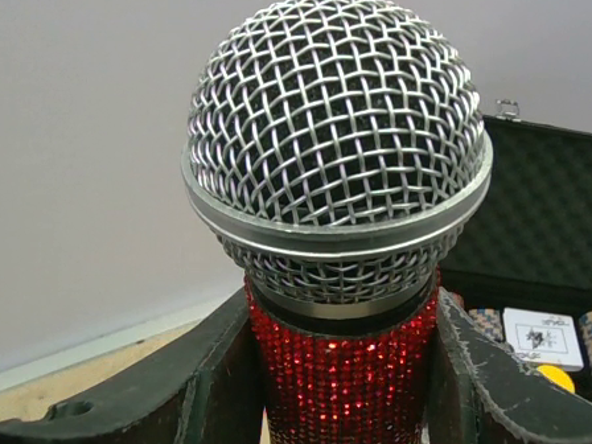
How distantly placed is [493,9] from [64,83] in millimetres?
451

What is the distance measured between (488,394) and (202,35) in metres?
0.47

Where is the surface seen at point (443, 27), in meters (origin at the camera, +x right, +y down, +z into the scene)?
(0.162, -0.215, 0.602)

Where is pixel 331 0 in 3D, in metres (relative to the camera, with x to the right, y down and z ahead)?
(0.006, -0.036, 0.091)

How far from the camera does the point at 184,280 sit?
67.5 centimetres

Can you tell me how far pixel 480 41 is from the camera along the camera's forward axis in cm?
63.9

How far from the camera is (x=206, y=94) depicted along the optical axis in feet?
0.30

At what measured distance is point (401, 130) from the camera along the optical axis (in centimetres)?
8.4

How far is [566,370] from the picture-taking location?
0.62 metres

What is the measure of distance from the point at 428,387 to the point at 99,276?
1.790ft

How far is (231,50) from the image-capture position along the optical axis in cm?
9.1

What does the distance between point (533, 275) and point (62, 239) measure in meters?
0.53

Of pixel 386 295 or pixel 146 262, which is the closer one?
pixel 386 295

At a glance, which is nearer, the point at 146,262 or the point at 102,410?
the point at 102,410

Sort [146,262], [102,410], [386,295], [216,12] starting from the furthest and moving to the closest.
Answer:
1. [146,262]
2. [216,12]
3. [386,295]
4. [102,410]

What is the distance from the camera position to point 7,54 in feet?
1.47

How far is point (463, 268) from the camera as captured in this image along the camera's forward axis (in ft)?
2.28

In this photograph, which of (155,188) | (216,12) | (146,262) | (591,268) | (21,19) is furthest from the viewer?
(591,268)

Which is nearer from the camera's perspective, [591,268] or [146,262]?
[146,262]

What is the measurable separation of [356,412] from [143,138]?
46.1cm

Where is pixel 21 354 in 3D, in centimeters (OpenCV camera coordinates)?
(-27.9, 13.6, 63.3)

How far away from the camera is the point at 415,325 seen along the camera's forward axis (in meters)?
0.11

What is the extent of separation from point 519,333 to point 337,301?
0.62m
